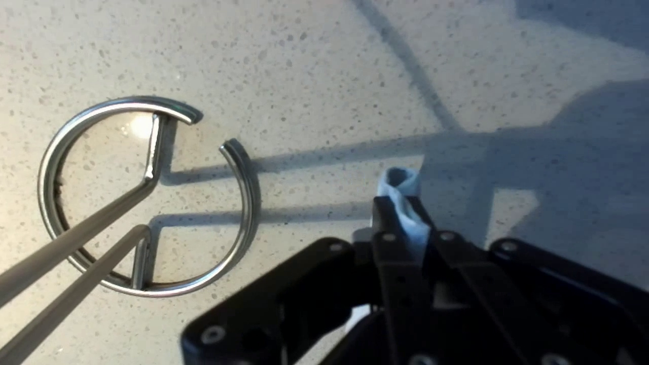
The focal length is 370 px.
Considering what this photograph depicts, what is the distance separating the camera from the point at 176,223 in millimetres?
257

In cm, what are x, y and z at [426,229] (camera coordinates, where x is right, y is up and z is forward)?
(3.7, -1.7, 13.7)

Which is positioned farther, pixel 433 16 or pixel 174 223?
pixel 174 223

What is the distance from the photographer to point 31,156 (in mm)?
239

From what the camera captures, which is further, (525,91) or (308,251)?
(525,91)

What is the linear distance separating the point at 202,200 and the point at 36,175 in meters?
0.106

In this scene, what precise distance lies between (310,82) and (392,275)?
0.547 feet

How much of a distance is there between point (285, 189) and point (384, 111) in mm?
85

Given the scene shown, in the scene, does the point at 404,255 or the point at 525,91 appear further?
the point at 525,91

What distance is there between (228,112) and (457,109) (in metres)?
0.151

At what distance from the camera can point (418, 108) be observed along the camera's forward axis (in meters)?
0.247

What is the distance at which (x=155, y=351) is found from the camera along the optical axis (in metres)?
0.282

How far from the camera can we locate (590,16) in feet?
0.780

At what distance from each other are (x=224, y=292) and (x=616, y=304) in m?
0.238

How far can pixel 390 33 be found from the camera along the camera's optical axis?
0.764ft

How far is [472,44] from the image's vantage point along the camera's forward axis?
0.780 feet

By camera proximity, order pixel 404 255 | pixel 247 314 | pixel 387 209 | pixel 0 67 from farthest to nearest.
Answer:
1. pixel 0 67
2. pixel 387 209
3. pixel 404 255
4. pixel 247 314

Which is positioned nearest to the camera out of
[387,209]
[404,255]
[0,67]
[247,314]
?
[247,314]

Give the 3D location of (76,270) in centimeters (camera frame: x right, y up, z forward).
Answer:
(-17.6, -6.1, 26.2)

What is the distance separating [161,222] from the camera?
0.256 m

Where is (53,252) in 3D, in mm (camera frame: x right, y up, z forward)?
(-104, -26, 142)

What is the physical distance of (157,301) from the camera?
272 millimetres

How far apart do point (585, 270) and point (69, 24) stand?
280 millimetres
